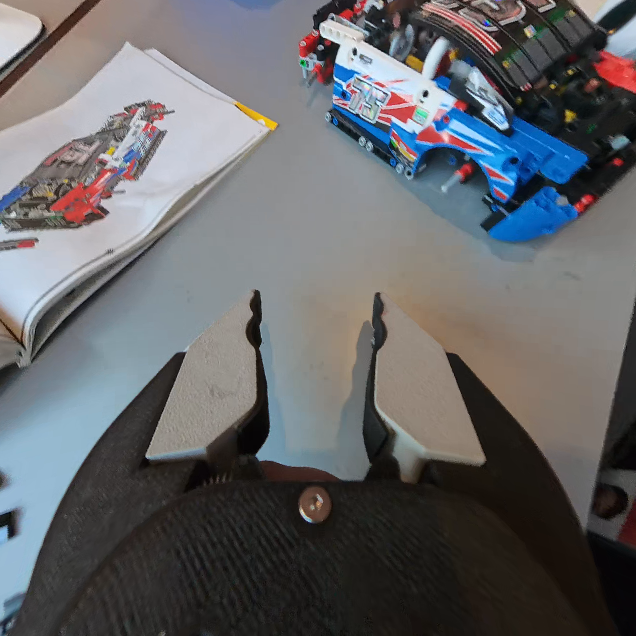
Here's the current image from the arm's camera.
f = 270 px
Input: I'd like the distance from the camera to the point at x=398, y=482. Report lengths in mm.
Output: The depth is 53 millimetres.
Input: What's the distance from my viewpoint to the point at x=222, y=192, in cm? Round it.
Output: Roughly 22 centimetres from the viewpoint.
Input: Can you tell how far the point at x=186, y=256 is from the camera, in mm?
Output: 206 millimetres.
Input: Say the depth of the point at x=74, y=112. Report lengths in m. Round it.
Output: Close to 0.25 metres.
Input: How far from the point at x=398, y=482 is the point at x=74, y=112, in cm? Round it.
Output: roughly 39 centimetres
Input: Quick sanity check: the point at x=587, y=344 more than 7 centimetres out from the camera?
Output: yes
